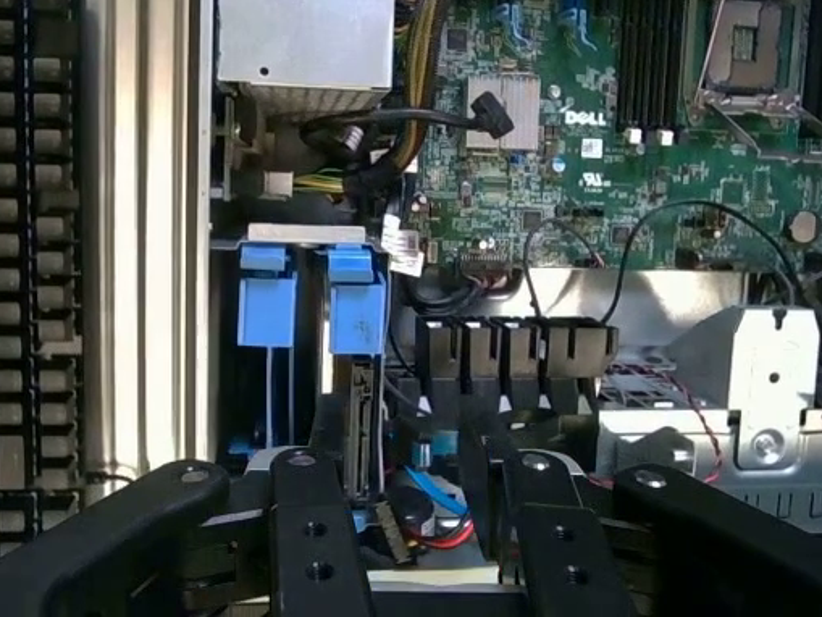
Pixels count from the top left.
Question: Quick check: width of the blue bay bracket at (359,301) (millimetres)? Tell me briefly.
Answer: The span of the blue bay bracket at (359,301) from edge to edge is 22 mm.

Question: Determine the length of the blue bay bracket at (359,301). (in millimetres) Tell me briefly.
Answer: Taking its longest dimension, the blue bay bracket at (359,301) measures about 42 mm.

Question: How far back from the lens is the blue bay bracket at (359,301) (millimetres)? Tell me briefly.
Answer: The depth of the blue bay bracket at (359,301) is 244 mm.

